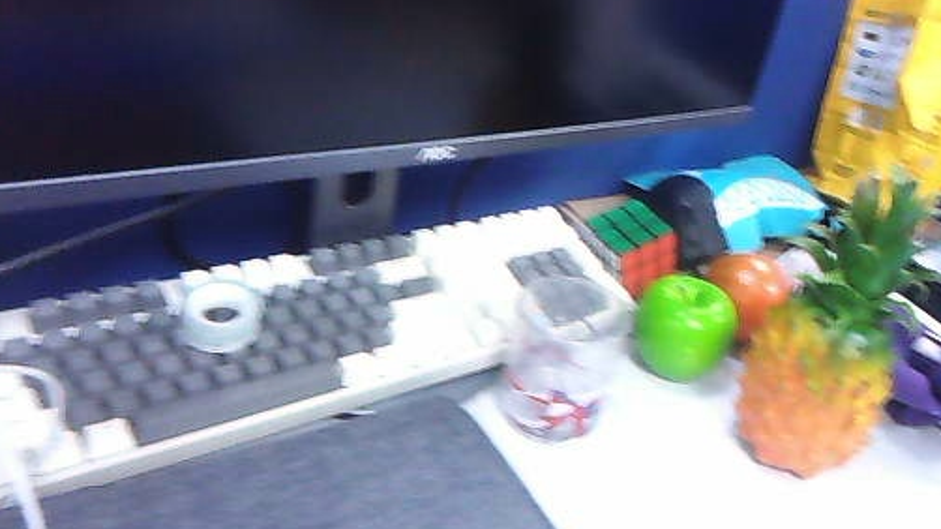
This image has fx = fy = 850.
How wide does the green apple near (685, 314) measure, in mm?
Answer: 74 millimetres
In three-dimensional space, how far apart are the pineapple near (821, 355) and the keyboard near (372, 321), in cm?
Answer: 30.5 centimetres
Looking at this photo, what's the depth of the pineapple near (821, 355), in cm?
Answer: 56.2 centimetres
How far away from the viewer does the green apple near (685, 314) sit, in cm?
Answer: 64.7 centimetres
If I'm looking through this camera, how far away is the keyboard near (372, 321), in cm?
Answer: 58.5 centimetres
